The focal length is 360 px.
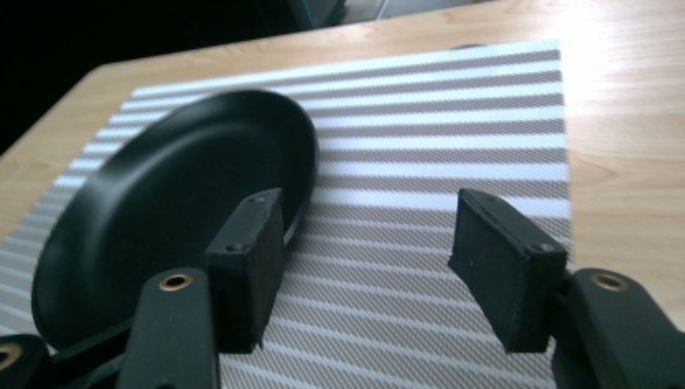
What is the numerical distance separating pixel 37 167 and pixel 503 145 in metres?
0.478

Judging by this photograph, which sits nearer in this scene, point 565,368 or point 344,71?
point 565,368

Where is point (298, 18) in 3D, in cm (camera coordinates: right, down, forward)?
(-13.1, -52.9, 107.5)

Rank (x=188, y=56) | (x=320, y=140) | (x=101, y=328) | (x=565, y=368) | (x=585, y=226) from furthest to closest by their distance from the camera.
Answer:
(x=188, y=56) → (x=320, y=140) → (x=101, y=328) → (x=585, y=226) → (x=565, y=368)

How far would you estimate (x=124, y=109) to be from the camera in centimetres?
41.4

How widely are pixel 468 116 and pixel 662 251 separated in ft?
0.405

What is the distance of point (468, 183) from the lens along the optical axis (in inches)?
7.97

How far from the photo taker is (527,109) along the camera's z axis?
220mm

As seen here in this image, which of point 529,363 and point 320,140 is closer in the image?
point 529,363

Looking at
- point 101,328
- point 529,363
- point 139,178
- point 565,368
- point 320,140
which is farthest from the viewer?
point 139,178

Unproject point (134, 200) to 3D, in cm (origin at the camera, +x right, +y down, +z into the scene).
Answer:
(-16.6, 0.5, 28.4)

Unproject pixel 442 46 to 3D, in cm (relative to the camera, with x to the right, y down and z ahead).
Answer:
(8.0, -11.8, 28.7)

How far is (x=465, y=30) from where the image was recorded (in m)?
0.291

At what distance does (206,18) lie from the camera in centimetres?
126.9

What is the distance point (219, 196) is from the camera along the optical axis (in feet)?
0.848

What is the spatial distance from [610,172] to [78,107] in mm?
570

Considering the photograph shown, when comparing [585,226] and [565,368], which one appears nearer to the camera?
[565,368]

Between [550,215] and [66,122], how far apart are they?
539 millimetres

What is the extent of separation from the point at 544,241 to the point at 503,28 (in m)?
0.258

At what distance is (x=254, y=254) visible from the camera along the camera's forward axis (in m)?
0.075

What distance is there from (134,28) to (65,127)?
0.955 metres

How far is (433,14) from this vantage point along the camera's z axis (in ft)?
1.056

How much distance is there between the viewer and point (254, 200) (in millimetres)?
94
